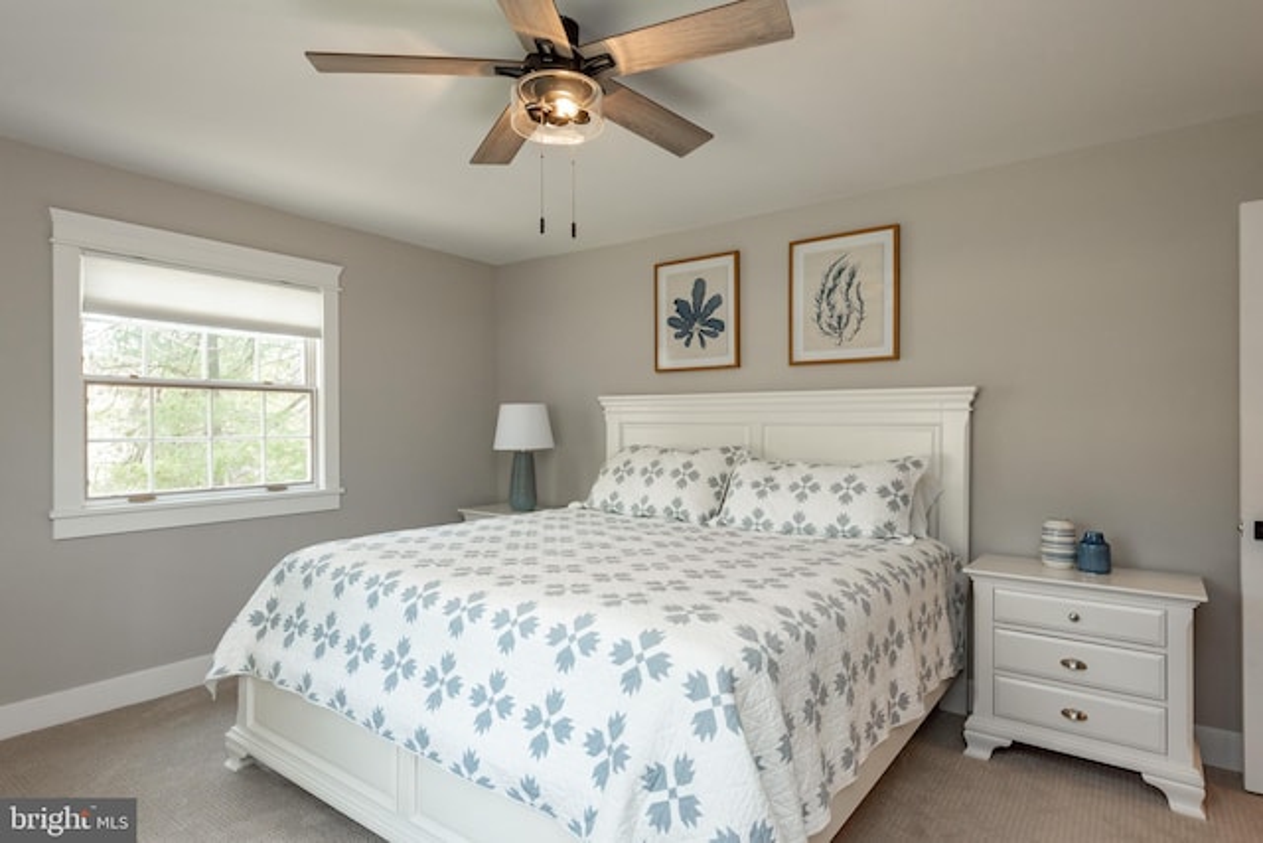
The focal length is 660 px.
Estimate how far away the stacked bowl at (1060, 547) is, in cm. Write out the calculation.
Endpoints: (1059, 519), (1059, 569)
Actual size: about 19.3 cm
Size in the image = 569 - 519 = 50 px
Distance = focal length * actual size / size in the image = 660 * 19.3 / 50 = 254.8 cm
